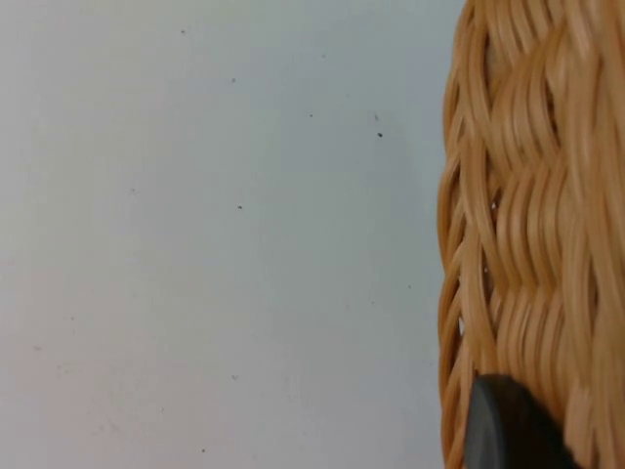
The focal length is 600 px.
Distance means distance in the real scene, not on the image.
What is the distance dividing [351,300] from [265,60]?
0.435ft

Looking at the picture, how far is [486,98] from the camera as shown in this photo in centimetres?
11.7

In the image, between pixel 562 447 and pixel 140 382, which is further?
pixel 140 382

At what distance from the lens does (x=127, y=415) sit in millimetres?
262

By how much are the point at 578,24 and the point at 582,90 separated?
0.034ft

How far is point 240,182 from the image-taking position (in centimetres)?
29.7

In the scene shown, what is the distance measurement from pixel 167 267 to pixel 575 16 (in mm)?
220

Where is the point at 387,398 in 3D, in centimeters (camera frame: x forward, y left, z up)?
(31.0, -3.7, -7.9)

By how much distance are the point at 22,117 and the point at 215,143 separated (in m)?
0.08

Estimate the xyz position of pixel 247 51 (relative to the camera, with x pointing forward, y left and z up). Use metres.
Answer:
(0.309, 0.035, 0.100)

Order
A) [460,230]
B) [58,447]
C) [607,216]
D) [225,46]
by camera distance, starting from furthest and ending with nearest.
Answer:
1. [225,46]
2. [58,447]
3. [460,230]
4. [607,216]

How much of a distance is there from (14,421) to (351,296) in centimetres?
16.2

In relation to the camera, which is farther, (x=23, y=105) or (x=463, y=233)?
(x=23, y=105)

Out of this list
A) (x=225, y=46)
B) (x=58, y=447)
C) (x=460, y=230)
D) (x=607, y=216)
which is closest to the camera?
(x=607, y=216)

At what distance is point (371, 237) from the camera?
31.9 centimetres

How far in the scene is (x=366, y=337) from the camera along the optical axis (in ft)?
1.02

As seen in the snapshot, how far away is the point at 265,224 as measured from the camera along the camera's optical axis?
0.983ft

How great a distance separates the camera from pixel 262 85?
0.31 m

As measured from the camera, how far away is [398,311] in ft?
1.04

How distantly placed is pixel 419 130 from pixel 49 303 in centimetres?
20.9

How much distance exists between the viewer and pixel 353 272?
12.34 inches

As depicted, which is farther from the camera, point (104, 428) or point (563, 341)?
point (104, 428)

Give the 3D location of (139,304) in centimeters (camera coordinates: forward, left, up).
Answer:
(27.0, 8.0, -2.6)
